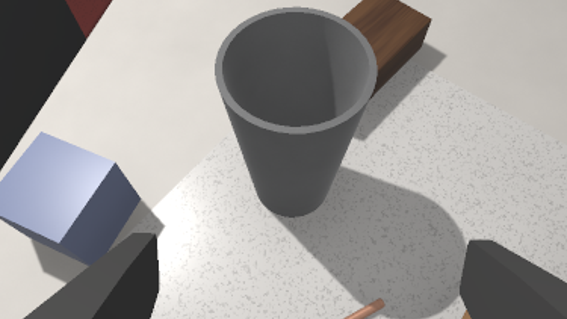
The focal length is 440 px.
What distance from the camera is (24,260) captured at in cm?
25.2

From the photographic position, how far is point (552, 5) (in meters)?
0.348

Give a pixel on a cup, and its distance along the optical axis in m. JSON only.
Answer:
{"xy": [295, 89], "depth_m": 0.233}

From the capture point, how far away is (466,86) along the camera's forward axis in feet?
1.019

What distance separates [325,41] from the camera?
20.1 centimetres

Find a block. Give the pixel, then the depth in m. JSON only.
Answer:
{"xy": [65, 198], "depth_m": 0.218}

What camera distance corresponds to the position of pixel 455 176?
0.276 m

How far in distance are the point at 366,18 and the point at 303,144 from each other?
0.164 meters

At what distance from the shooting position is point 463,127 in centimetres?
29.3

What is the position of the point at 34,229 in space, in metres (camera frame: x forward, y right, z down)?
(0.210, -0.119, 0.033)

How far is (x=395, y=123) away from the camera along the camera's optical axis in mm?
295

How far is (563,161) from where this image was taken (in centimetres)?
28.1

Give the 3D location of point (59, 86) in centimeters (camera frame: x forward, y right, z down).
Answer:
(31.2, -15.7, -5.1)
